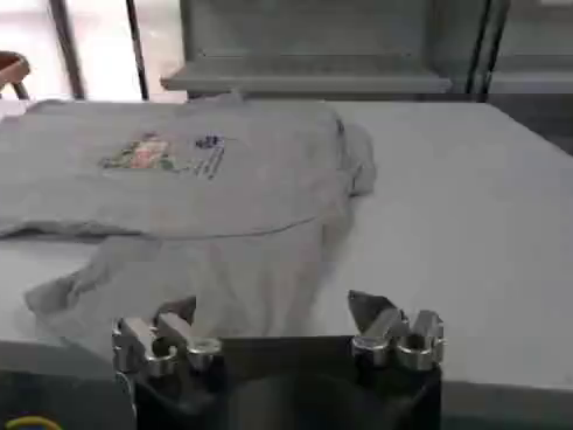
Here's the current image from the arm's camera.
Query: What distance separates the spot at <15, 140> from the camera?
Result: Maybe 54.1 cm.
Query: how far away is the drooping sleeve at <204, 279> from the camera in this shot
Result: Estimated at 26.8 cm.
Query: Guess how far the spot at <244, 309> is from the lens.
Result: The depth is 24.9 cm.
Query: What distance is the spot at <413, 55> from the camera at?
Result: It's roughly 149.4 cm from the lens.
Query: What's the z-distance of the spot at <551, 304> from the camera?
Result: About 25.9 cm from the camera.
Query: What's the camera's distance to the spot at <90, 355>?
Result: 22.1 cm or so.
